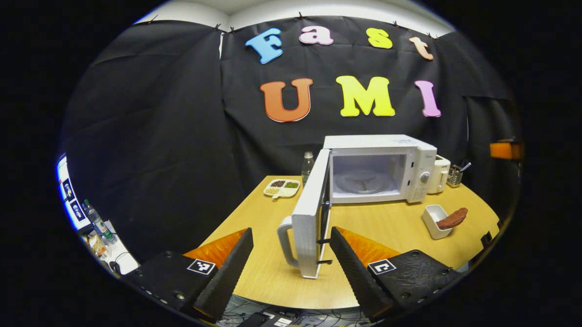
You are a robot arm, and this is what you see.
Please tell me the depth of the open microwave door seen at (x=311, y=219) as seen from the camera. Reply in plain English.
It's roughly 0.171 m from the lens.
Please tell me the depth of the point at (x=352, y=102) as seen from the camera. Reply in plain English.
It's roughly 0.772 m from the lens.
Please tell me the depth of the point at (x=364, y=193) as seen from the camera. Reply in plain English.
It's roughly 0.517 m from the lens.
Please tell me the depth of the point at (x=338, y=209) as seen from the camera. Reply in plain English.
It's roughly 0.504 m from the lens.
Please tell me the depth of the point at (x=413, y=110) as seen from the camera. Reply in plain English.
It's roughly 0.674 m from the lens.
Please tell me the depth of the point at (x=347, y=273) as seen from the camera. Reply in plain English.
It's roughly 0.082 m from the lens.
